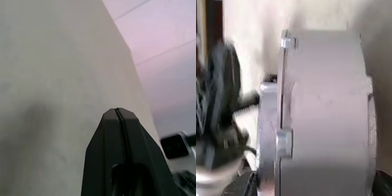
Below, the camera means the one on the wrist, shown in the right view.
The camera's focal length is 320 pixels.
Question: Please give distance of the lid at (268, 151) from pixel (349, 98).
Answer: 27 mm

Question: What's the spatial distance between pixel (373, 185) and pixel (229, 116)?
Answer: 152 mm

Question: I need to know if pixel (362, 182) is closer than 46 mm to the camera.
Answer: no

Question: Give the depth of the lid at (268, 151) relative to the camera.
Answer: 91 mm

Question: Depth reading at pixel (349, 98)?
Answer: 87 mm

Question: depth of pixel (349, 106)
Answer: 86 mm

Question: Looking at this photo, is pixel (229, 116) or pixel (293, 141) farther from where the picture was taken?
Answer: pixel (229, 116)

